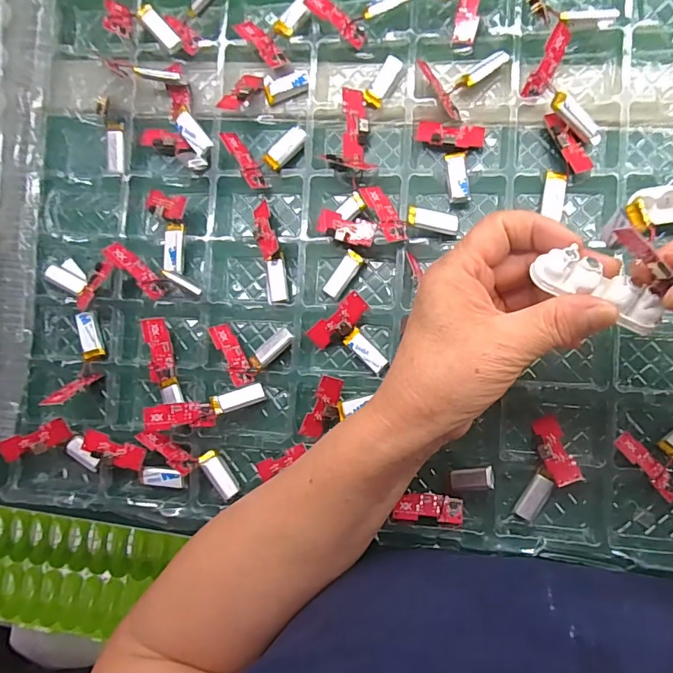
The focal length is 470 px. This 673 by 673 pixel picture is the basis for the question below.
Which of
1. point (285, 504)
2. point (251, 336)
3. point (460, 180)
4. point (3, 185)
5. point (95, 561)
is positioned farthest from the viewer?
point (95, 561)

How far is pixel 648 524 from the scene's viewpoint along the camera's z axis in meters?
0.257

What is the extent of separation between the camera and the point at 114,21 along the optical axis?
365 mm

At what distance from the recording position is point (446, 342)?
0.695 feet

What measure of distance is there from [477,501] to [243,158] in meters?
0.277

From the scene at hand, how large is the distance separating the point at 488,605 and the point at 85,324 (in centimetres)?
32.0

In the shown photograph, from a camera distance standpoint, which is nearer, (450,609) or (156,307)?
(450,609)

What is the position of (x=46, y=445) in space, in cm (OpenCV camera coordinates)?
(-19.6, 7.7, 34.9)

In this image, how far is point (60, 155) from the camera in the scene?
15.30 inches

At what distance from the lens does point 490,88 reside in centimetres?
31.4

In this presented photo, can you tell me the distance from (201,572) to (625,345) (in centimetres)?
28.2

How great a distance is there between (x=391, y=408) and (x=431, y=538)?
109 mm

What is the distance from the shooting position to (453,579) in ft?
0.769

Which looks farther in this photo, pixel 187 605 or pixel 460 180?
pixel 460 180

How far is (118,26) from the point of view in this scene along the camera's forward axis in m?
0.361

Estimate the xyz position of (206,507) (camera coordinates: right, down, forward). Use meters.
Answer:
(-0.083, 0.114, 0.316)

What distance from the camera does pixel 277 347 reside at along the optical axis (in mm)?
323

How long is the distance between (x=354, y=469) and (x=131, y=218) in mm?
249

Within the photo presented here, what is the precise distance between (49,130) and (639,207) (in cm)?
39.4

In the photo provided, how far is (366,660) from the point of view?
0.660 feet

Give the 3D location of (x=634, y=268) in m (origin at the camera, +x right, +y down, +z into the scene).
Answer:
(0.133, -0.030, 0.198)

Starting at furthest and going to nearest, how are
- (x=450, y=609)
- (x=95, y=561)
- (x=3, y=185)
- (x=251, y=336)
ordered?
(x=95, y=561)
(x=3, y=185)
(x=251, y=336)
(x=450, y=609)

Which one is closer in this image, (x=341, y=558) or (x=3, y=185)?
(x=341, y=558)
